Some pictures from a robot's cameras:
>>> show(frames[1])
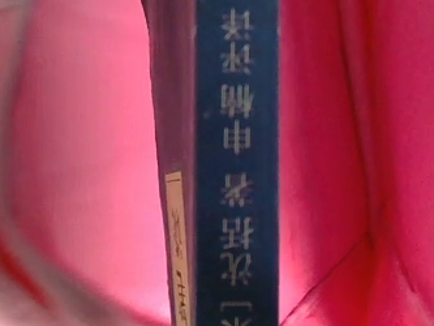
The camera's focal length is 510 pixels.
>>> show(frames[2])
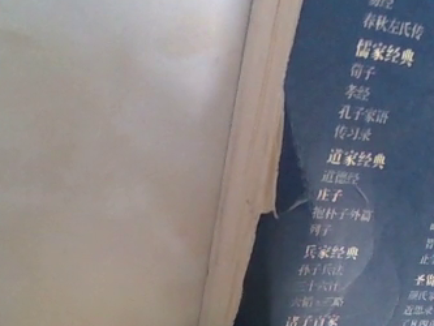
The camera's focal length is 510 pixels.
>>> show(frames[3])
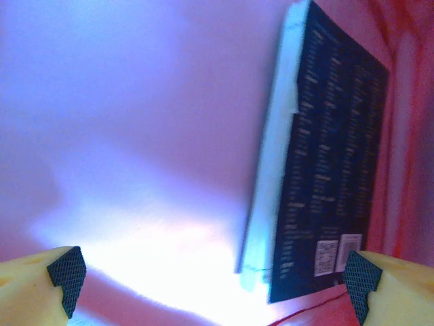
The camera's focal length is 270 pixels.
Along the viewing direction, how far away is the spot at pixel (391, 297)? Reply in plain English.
Roughly 0.072 metres from the viewpoint.

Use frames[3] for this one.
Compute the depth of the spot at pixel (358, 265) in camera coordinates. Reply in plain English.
It's roughly 0.086 metres from the lens.

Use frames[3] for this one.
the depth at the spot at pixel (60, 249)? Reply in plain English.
Roughly 0.087 metres from the viewpoint.

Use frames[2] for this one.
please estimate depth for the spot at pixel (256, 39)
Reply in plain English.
Somewhere near 0.079 metres.

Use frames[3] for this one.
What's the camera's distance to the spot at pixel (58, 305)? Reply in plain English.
0.081 metres.

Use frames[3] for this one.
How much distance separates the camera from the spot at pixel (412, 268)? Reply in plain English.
The camera is 0.076 metres from the spot at pixel (412, 268).

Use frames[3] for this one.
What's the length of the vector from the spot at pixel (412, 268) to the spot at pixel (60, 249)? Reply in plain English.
~0.108 metres

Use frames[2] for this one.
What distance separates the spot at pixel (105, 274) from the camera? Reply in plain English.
Close to 0.084 metres.

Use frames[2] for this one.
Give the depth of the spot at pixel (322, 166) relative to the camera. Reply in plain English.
Somewhere near 0.089 metres.

